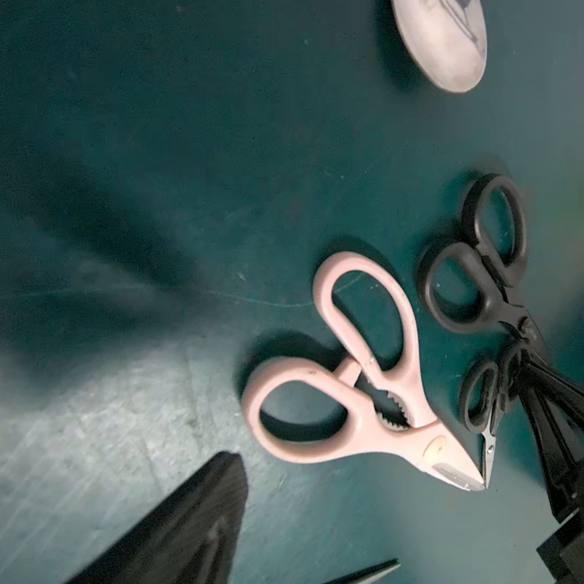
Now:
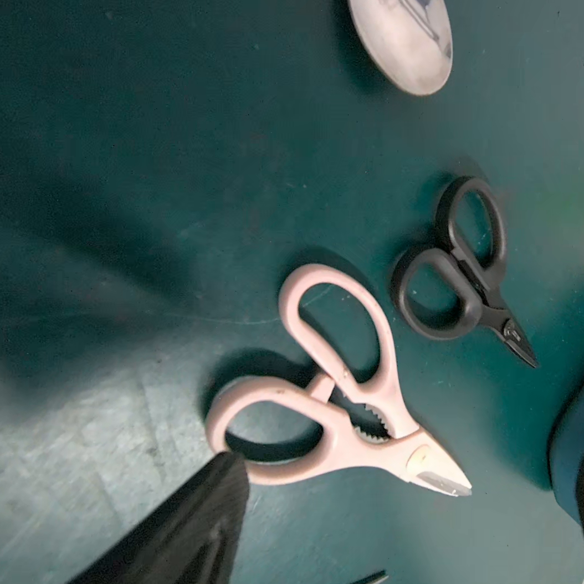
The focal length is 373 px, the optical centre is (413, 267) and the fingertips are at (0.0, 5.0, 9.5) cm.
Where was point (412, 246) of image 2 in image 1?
[439, 240]
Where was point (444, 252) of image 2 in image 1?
[469, 247]
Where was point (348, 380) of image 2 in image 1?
[373, 366]
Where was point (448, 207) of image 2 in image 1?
[474, 203]
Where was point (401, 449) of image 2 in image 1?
[419, 438]
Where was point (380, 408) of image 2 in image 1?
[402, 396]
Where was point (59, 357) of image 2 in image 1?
[114, 326]
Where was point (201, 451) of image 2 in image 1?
[236, 426]
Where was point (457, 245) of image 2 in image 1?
[482, 241]
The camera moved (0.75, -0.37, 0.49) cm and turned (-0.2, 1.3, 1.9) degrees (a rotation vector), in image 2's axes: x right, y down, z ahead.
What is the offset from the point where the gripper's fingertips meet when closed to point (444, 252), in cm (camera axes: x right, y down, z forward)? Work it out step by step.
Match in image 1: (469, 247)
Lens distortion: small
With the camera's turn undone = (469, 247) rotated by (0.2, -1.3, -1.9) degrees = (460, 244)
Shift in x = 460 - 444 = 16 px
Pixels from centre = 460 - 413 = 47 px
Depth = (focal length * move right - pixels from centre * move ahead) / shift = (373 * 0.75 - 47 * 0.49) / 16 = (279.75 - 23.03) / 16 = 256.72 / 16 = 16.0 cm
Right of the camera = (x - centre x) * depth / focal length = (444 - 413) * 16.0 / 373 = 1.3 cm
Down from the camera = (y - centre y) * depth / focal length = (252 - 267) * 16.0 / 373 = -0.6 cm
From the fingertips = (right, down, depth) - fingertips = (1.3, -0.6, 16.0) - (0.0, 5.0, 9.5) = (1.3, -5.6, 6.5) cm
Is that point where the fingertips would close? no
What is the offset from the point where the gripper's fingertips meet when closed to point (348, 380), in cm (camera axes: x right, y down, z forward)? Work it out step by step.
Match in image 1: (373, 366)
Lens distortion: small
With the camera's turn undone = (373, 366) rotated by (0.2, -1.3, -1.9) degrees = (368, 366)
Shift in x = 368 - 348 = 20 px
Pixels from centre = 368 - 413 = -45 px
Depth = (focal length * move right - pixels from centre * move ahead) / shift = (373 * 0.75 - (-45) * 0.49) / 20 = (279.75 - (-22.05)) / 20 = 301.8 / 20 = 15.1 cm
Right of the camera: about -2.6 cm
Down from the camera: about 4.3 cm
From the fingertips = (right, down, depth) - fingertips = (-2.6, 4.3, 15.1) - (0.0, 5.0, 9.5) = (-2.6, -0.7, 5.6) cm
Is that point where the fingertips would close? no
